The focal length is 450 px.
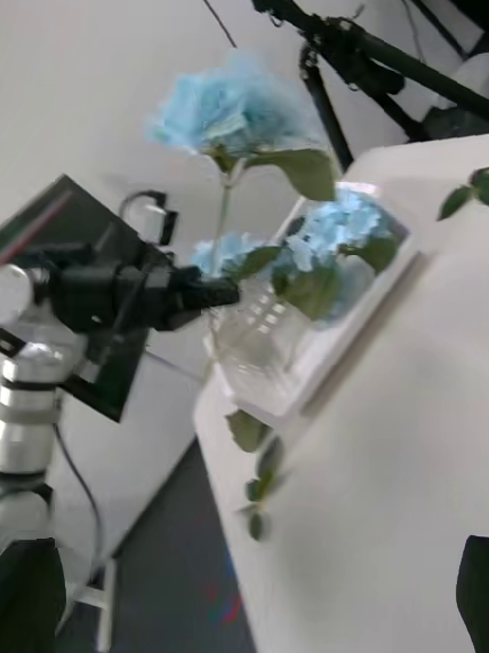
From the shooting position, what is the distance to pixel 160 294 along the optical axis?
0.46 m

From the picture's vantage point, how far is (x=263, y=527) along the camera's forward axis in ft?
2.08

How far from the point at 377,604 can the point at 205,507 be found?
193.2 centimetres

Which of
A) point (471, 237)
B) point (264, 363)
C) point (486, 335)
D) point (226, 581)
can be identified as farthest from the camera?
point (226, 581)

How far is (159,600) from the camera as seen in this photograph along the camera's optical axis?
214.9 cm

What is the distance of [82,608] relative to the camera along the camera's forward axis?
2.85 m

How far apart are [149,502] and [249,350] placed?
213.7cm

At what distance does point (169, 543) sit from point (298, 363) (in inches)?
77.85

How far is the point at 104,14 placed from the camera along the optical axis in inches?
70.74

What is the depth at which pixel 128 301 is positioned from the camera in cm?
47.0

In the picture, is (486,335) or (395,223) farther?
(395,223)

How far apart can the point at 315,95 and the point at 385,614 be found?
106.7 cm

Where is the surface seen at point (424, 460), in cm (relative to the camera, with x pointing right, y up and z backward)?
(18.9, -14.0, -46.6)

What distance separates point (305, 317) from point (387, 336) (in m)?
0.22

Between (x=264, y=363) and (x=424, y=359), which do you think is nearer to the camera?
(x=424, y=359)

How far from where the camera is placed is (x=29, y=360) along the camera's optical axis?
513 mm

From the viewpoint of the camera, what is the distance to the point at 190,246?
222.1 centimetres

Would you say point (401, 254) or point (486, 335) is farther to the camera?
point (401, 254)

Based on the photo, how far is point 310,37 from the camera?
938 millimetres

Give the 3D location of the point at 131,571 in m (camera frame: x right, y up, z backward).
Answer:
(-0.642, -1.396, -2.540)

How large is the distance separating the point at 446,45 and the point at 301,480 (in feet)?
7.97

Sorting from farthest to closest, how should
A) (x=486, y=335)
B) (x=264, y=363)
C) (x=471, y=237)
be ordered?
1. (x=264, y=363)
2. (x=471, y=237)
3. (x=486, y=335)

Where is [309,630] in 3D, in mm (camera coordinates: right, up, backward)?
(70, -330, -479)
